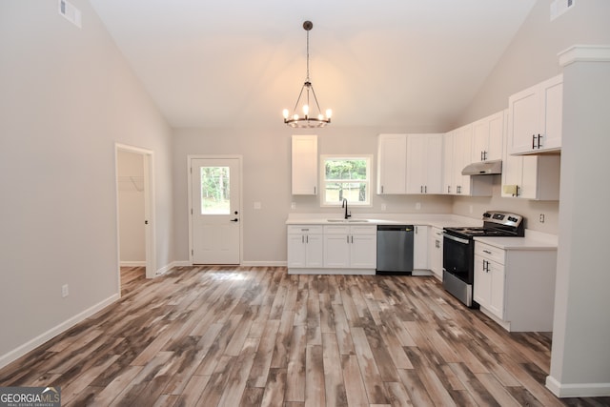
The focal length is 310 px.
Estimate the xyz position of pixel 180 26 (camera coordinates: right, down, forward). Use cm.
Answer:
(-158, -226, 392)

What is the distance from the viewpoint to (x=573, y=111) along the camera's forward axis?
85.6 inches

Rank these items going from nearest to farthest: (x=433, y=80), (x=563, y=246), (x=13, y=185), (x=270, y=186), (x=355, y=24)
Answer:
1. (x=563, y=246)
2. (x=13, y=185)
3. (x=355, y=24)
4. (x=433, y=80)
5. (x=270, y=186)

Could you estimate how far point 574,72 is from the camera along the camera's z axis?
215cm

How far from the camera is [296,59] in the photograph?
14.6ft

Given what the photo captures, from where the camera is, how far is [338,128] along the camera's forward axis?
5.83 m

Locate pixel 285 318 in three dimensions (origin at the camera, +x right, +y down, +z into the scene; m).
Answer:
(-0.23, 1.33, 3.55)

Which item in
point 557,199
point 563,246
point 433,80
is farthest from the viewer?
point 433,80

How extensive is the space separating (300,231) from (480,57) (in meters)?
3.73

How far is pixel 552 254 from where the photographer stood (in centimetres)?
325

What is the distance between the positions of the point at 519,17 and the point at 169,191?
591 centimetres

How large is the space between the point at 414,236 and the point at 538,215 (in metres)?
1.88

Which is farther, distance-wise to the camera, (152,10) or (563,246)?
(152,10)

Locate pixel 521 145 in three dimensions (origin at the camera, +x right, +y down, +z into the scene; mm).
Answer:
(2301, -617, 3271)

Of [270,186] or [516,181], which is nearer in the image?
[516,181]

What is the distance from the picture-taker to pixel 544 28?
3.54m

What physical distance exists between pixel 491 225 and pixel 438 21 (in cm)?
280

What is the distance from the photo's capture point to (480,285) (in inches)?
145

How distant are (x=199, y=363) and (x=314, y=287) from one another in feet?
7.64

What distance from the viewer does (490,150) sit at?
4.09 metres

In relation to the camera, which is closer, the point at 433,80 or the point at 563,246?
the point at 563,246

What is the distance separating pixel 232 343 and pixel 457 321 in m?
2.49

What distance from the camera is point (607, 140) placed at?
215 centimetres
